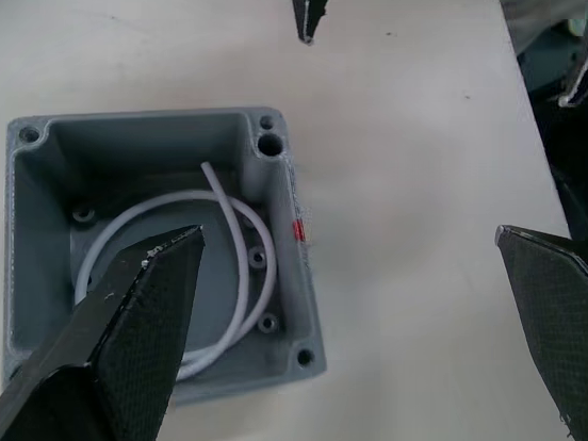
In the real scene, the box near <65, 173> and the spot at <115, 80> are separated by 51 mm, point to point.
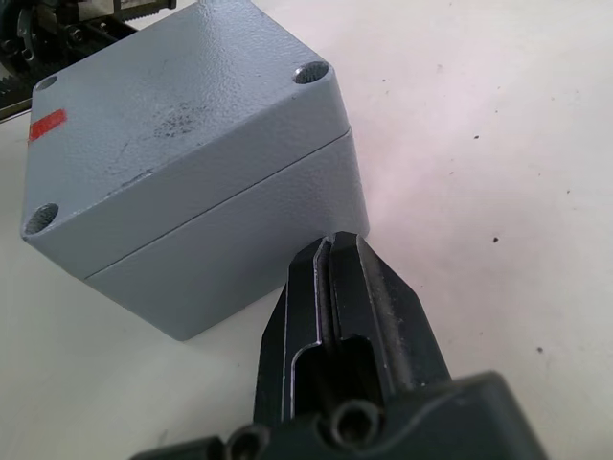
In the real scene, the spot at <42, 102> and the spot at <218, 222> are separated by 66 mm, point to point.
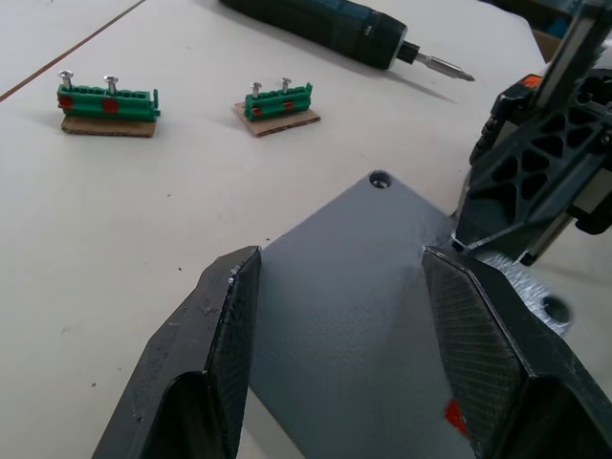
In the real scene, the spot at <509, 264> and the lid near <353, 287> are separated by 48 mm, point to point.
